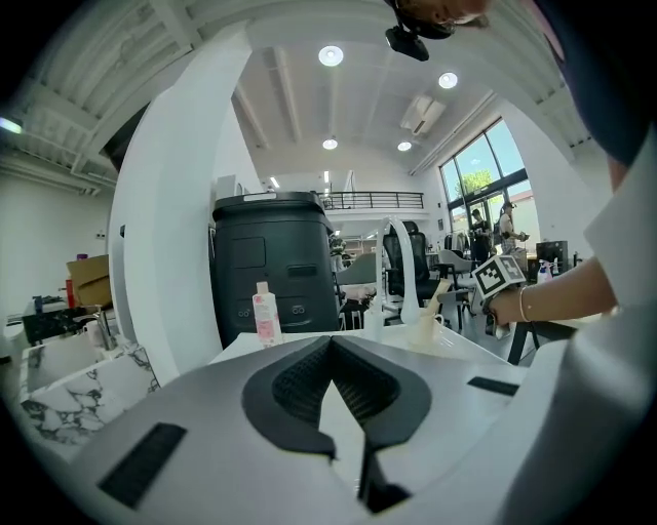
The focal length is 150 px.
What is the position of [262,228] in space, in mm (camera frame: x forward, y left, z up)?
(592, 268, 139)

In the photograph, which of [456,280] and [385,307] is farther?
[385,307]

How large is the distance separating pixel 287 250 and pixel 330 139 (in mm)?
5385

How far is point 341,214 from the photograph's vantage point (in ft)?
18.699

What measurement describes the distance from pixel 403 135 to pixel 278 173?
193.46 inches

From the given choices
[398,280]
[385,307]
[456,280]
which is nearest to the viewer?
[456,280]

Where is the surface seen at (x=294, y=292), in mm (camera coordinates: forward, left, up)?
(606, 138, -122)

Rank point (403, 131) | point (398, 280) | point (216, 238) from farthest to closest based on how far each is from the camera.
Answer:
point (403, 131) > point (398, 280) > point (216, 238)

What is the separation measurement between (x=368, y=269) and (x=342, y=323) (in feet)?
1.727

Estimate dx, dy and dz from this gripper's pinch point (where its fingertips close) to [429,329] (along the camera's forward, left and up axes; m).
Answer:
(0.264, -0.277, -0.137)

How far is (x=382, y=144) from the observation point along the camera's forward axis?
4990mm

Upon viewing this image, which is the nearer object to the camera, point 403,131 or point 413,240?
point 413,240

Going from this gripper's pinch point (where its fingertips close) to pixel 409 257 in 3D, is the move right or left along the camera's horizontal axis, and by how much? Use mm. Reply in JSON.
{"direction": "right", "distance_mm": 108}

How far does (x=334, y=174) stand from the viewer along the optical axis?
18.287ft

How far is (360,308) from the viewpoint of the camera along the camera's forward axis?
1.066 m

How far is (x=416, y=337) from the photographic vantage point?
0.385 metres

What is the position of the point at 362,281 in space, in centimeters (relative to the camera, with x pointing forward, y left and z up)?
(135.3, -30.3, -17.0)

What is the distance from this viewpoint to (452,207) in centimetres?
458.6

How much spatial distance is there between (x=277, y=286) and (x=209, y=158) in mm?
616

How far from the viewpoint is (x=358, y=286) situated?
1395 millimetres

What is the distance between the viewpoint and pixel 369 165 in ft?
17.800

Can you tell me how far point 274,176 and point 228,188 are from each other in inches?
183.32

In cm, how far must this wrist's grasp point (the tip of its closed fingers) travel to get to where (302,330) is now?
56.7

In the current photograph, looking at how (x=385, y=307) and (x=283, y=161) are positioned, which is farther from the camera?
(x=283, y=161)

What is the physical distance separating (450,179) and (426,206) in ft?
4.663

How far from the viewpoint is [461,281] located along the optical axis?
1290 mm

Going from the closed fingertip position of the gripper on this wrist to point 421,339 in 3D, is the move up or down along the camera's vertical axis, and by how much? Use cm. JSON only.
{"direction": "down", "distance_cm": 16.8}
